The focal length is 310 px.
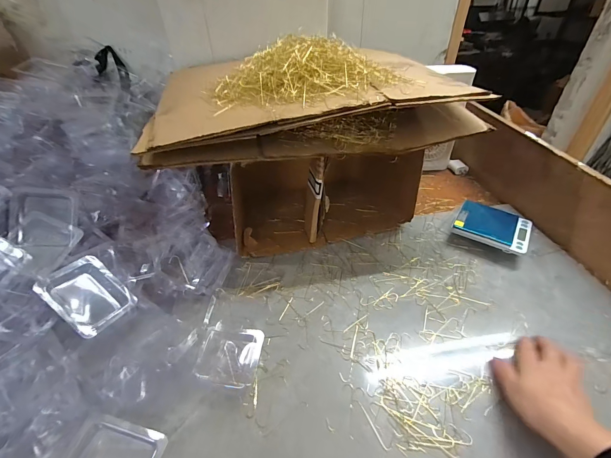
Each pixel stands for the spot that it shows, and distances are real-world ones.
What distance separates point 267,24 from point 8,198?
0.579m

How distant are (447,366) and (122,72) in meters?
0.946

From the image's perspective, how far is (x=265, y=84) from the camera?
47.2 centimetres

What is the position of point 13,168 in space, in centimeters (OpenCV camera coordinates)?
(-43.4, -9.0, 45.7)

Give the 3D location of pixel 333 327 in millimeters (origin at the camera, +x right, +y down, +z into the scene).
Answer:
(43, 151, 471)

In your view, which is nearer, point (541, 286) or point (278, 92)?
point (278, 92)

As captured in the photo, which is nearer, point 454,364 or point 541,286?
point 454,364

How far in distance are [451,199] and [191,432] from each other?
70.6 cm

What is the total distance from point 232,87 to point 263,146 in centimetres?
12.0

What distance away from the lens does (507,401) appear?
0.370m

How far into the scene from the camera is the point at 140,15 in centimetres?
72.9

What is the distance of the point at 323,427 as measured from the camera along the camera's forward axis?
36.8 centimetres

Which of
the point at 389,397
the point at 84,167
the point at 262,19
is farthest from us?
the point at 262,19

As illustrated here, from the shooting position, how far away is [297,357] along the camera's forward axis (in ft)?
1.438

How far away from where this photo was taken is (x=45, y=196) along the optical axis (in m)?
0.492

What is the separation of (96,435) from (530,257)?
0.715m

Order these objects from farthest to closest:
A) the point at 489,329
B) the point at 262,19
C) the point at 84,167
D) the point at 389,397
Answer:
the point at 262,19
the point at 84,167
the point at 489,329
the point at 389,397

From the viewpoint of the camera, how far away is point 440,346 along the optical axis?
17.56 inches

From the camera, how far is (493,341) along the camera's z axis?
0.445 metres

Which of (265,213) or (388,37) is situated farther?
(388,37)

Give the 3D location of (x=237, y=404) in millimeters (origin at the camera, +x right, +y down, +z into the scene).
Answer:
(-86, 223, 390)

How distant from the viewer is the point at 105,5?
2.335 ft

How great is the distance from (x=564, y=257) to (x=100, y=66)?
42.54 inches
